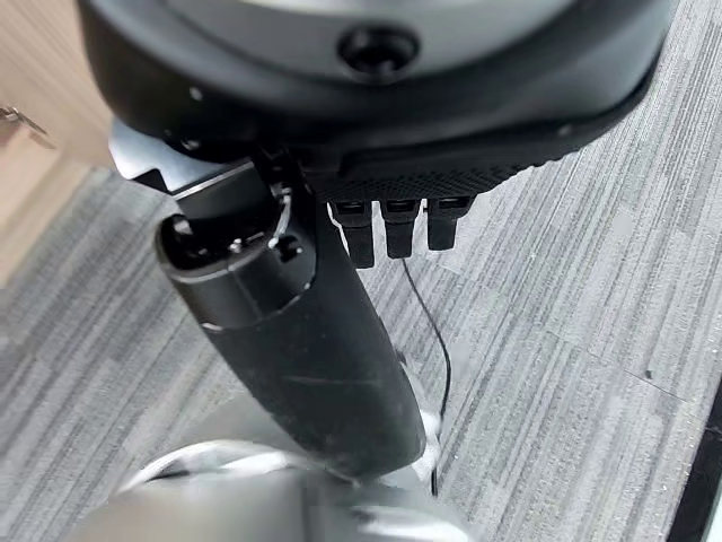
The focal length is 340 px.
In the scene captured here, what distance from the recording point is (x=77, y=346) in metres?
0.605

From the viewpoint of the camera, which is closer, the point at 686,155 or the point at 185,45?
the point at 185,45

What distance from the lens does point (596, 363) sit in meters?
0.567

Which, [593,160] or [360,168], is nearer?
[360,168]

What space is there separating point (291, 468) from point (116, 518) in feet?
0.262

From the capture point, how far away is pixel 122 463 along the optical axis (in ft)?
1.829

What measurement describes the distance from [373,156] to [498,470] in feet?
1.956

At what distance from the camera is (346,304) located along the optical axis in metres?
0.083

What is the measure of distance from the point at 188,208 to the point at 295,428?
0.064 m

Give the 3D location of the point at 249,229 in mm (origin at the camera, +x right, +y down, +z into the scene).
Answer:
(-23, -11, 70)

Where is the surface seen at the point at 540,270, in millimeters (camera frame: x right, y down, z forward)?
(319, -20, 603)

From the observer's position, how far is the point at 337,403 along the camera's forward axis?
0.094 m

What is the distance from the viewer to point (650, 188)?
0.644 meters

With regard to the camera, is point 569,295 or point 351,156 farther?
point 569,295

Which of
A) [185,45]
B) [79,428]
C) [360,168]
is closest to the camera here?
[185,45]

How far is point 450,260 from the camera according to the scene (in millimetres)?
611

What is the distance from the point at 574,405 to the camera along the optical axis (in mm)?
546

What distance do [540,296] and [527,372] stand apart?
0.133 m

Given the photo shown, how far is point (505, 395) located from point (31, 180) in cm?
87.9

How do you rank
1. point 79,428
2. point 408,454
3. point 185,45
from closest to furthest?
1. point 185,45
2. point 408,454
3. point 79,428

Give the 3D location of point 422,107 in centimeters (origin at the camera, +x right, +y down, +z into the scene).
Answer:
(0.9, -2.5, 5.0)

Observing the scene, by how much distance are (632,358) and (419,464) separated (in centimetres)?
56.0

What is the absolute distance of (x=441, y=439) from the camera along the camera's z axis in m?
0.537
